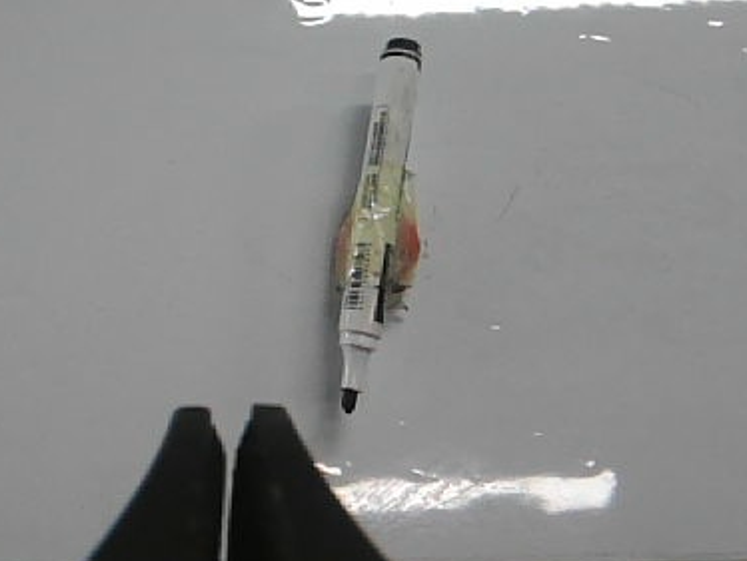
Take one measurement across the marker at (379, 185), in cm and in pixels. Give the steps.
Real span ≈ 13.9 cm
Opposite edges: (344, 409), (403, 39)
Span in the image = √((403 - 344)² + (409 - 39)²) = 375 px
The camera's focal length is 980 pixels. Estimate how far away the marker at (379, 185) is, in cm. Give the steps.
Distance = focal length · real span / span in the image = 980 · 13.9 / 375 = 36.3 cm
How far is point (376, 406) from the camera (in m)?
0.342
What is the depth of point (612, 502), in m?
0.332
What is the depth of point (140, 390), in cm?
34.1
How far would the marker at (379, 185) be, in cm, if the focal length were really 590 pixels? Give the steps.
Distance = focal length · real span / span in the image = 590 · 13.9 / 375 = 21.9 cm
